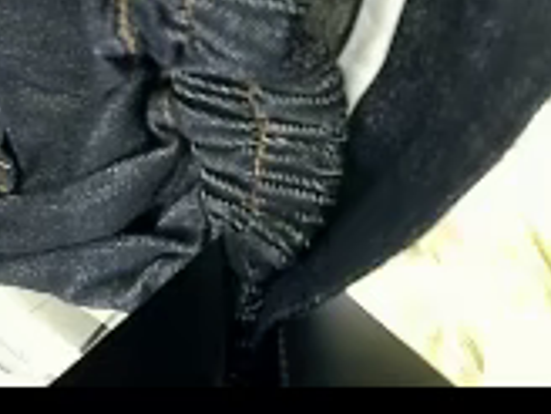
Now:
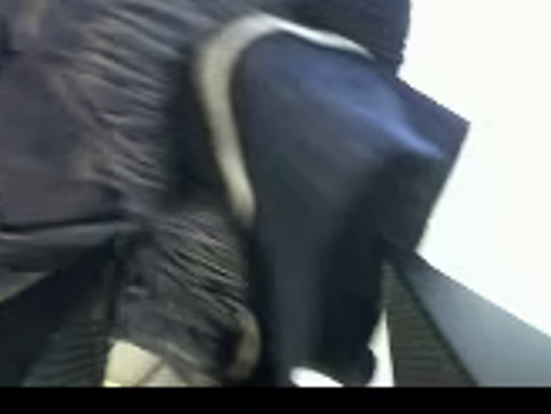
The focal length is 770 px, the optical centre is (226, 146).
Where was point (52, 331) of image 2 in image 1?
on the gripper
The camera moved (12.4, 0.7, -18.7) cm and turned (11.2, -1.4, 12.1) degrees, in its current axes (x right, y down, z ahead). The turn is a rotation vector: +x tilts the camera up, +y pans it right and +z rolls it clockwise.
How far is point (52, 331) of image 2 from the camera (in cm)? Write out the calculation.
In image 1: it moves with the camera, so can't triangulate
Depth ≈ 14.4 cm
